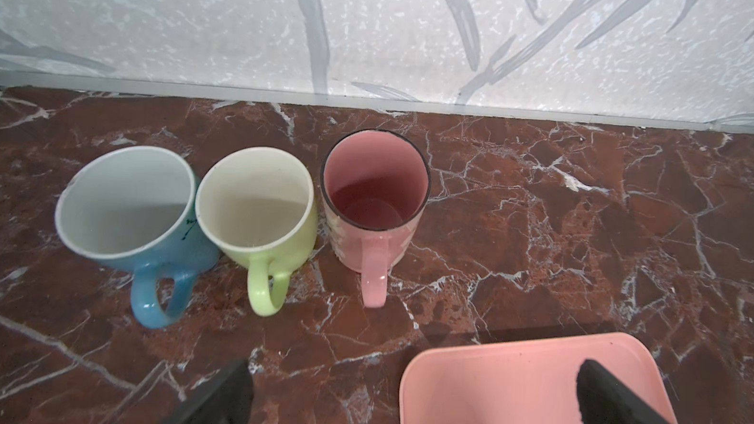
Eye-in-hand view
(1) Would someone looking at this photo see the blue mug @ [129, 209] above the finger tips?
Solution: Yes.
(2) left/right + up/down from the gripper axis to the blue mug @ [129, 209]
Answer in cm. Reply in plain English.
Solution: To line the gripper up with the blue mug @ [129, 209] in its own frame, it should move 23.5 cm to the left and 3.9 cm down.
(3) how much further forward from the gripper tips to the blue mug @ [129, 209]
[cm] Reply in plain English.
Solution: The forward offset of the blue mug @ [129, 209] from the gripper's fingertips along the tool axis is 17.4 cm.
